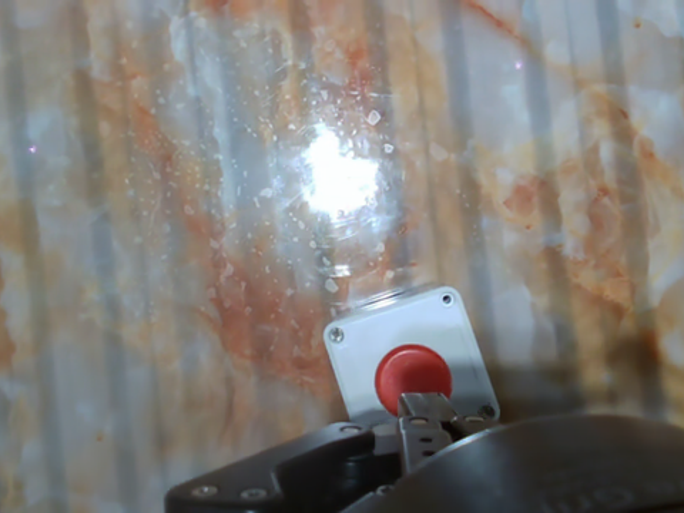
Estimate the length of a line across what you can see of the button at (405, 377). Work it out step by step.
Actual span: about 3.4 cm
Edges: (376, 388), (446, 363)
Apparent span = sqrt((446 - 376)^2 + (388 - 363)^2) = 74 px
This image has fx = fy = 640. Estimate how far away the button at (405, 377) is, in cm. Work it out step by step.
Distance from the camera = focal length * actual span / apparent span = 640 * 3.4 / 74 = 29.4 cm
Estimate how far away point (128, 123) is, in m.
0.402
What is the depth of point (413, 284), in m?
0.389
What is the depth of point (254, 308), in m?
0.397
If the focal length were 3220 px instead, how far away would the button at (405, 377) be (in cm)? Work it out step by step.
Distance from the camera = focal length * actual span / apparent span = 3220 * 3.4 / 74 = 147.9 cm
